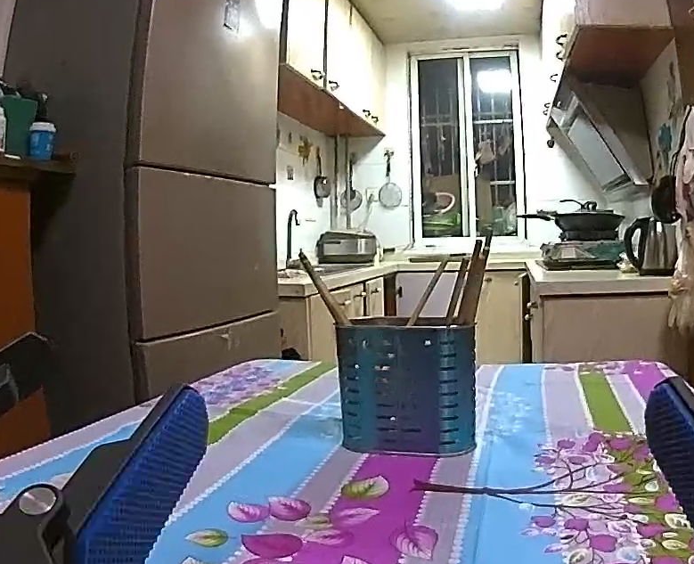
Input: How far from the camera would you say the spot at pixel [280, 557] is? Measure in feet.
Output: 1.2 ft
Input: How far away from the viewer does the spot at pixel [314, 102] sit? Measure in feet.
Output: 9.1 ft
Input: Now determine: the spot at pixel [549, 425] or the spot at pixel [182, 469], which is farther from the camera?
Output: the spot at pixel [549, 425]
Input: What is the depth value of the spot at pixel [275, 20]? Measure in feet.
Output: 4.8 ft
